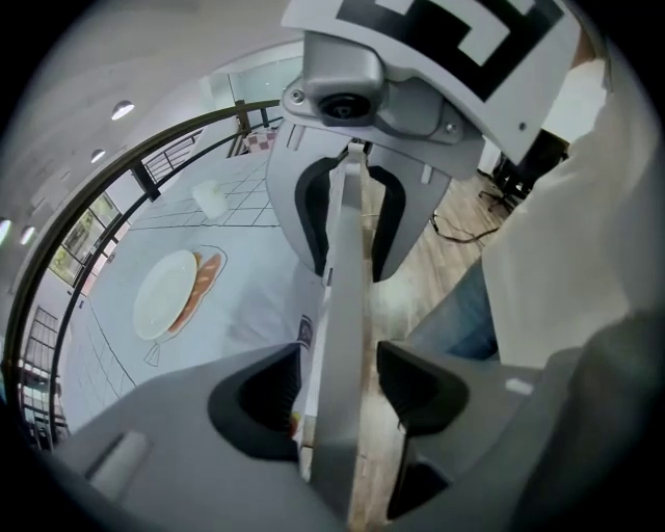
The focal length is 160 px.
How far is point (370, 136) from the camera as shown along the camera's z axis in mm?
74

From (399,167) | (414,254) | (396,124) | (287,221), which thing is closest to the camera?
(396,124)

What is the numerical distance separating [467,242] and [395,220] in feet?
5.291

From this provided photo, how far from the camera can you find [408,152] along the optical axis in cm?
7.7

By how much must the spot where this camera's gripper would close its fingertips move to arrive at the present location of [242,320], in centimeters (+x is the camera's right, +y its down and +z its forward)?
(-11.0, 0.6, 4.2)

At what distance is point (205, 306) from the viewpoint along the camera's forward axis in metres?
0.160

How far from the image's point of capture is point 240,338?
14.0 cm

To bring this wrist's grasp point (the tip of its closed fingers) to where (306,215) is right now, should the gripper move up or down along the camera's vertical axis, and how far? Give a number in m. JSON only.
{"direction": "up", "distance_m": 0.090}

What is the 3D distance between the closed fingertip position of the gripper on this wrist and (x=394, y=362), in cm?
5.5

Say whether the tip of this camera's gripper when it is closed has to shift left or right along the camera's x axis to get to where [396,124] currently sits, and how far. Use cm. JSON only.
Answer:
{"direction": "right", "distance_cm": 2.2}

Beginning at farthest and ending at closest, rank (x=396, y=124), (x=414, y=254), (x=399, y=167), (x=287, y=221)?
(x=414, y=254)
(x=287, y=221)
(x=399, y=167)
(x=396, y=124)

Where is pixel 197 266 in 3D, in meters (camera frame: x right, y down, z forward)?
(-0.211, 0.001, 0.195)

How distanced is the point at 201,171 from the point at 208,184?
51.3cm

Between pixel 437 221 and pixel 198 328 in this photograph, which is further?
pixel 437 221

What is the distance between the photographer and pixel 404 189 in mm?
95

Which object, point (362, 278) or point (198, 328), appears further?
point (198, 328)

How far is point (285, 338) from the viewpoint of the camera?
156 millimetres

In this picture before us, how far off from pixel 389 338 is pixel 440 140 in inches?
36.63

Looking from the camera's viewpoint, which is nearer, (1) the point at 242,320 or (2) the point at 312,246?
(2) the point at 312,246

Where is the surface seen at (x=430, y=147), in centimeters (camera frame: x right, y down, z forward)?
(5.6, -7.1, 7.2)

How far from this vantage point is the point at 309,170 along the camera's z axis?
0.095 metres

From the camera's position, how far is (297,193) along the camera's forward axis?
0.336 ft

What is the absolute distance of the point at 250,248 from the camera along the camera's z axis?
212 millimetres

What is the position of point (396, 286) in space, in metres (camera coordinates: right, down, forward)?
(0.401, 0.135, 1.000)

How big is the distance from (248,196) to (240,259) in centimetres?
18.3

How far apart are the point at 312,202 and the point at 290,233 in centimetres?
2.9

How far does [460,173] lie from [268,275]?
20.9cm
